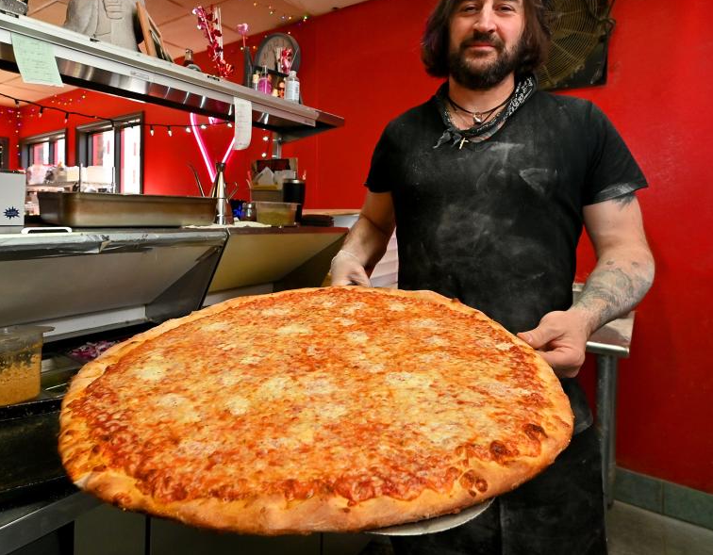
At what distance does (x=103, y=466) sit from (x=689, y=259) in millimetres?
2930

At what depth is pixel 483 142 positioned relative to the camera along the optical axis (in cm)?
136

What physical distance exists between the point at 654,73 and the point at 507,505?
257 cm

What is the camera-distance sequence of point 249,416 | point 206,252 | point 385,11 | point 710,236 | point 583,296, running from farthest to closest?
1. point 385,11
2. point 710,236
3. point 206,252
4. point 583,296
5. point 249,416

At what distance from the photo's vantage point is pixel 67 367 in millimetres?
1545

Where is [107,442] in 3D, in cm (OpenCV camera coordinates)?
(-41, 27, 78)

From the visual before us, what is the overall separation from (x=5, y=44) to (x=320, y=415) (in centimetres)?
131

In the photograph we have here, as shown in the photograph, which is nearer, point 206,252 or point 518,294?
point 518,294

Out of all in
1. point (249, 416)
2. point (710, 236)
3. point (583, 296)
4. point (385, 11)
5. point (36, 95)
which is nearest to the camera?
point (249, 416)

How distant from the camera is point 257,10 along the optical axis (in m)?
3.85

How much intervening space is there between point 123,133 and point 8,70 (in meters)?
5.44

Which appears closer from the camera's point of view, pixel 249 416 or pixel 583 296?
pixel 249 416

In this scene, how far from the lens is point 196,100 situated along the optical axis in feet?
6.04

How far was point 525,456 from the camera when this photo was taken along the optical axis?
75 centimetres

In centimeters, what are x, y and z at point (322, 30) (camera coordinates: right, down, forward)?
(-30, -215, 389)

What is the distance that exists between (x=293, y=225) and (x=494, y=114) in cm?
107

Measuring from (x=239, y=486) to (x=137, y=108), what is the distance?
240 inches

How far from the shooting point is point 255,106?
2.00m

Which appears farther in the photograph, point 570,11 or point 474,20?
point 570,11

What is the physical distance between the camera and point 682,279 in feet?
8.62

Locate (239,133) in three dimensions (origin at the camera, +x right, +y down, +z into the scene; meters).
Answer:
(-0.50, -0.62, 1.93)

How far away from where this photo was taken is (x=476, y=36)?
1356 millimetres

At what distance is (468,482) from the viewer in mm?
696
